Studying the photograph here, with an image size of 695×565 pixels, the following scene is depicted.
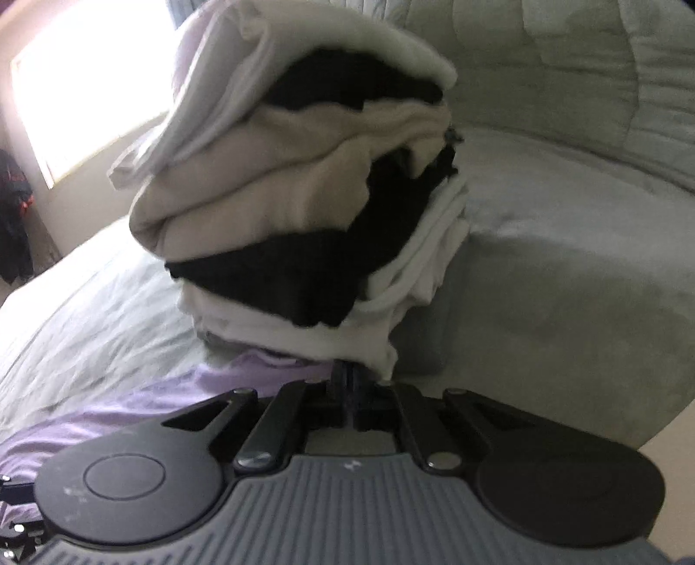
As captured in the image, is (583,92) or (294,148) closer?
(294,148)

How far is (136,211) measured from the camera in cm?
18.2

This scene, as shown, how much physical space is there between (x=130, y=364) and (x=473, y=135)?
1.714 feet

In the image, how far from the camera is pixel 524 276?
200 millimetres

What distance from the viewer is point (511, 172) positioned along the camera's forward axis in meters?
0.31

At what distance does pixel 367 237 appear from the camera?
14.4cm

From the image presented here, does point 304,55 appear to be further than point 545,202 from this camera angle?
No

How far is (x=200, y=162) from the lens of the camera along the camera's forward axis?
0.419ft

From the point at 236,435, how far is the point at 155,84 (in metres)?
2.76

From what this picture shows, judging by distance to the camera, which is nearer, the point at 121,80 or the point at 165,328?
the point at 165,328

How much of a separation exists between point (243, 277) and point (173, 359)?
5.99 inches

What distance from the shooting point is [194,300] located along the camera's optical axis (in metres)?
0.22

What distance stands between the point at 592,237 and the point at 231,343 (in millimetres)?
291

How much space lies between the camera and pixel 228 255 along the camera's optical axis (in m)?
0.16

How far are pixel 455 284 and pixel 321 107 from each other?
154mm

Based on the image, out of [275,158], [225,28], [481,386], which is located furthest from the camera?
[481,386]

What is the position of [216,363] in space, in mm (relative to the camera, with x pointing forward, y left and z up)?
(230, 104, -58)

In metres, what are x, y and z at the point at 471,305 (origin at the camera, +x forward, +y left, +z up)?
(0.198, -0.078, -0.011)

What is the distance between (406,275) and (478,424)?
100 mm

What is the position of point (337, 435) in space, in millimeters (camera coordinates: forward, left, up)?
(141, 6, -69)

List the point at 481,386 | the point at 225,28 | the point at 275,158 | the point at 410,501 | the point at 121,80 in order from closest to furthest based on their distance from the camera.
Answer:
the point at 410,501, the point at 225,28, the point at 275,158, the point at 481,386, the point at 121,80

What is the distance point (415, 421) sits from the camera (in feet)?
0.24

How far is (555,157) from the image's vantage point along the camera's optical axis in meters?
0.29
